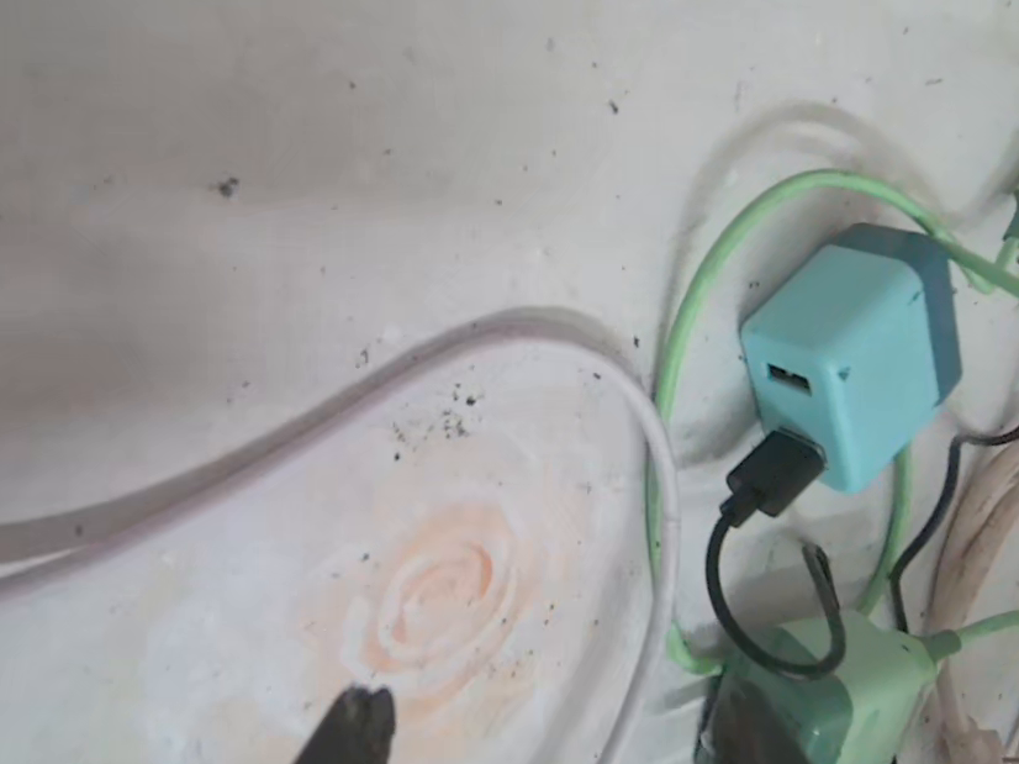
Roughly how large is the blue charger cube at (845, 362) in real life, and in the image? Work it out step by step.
Actual span ≈ 5.2 cm
Edge pixels: (780, 428), (949, 259)
Span in pixels = √((949 - 780)² + (428 - 259)²) = 239 px
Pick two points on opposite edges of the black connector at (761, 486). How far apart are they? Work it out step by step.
Actual span ≈ 2.5 cm
Edge pixels: (726, 523), (808, 440)
Span in pixels = √((808 - 726)² + (523 - 440)²) = 117 px
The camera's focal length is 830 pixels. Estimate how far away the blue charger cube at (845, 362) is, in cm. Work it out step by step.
Depth = focal length × actual span / span in pixels = 830 × 5.2 / 239 = 18.1 cm
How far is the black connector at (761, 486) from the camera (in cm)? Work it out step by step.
Depth = focal length × actual span / span in pixels = 830 × 2.5 / 117 = 17.7 cm
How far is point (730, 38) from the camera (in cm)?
17.2
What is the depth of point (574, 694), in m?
0.18
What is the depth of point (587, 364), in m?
0.16
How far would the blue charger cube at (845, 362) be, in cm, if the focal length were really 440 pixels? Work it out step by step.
Depth = focal length × actual span / span in pixels = 440 × 5.2 / 239 = 9.6 cm
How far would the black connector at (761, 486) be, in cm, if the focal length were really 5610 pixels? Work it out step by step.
Depth = focal length × actual span / span in pixels = 5610 × 2.5 / 117 = 119.9 cm
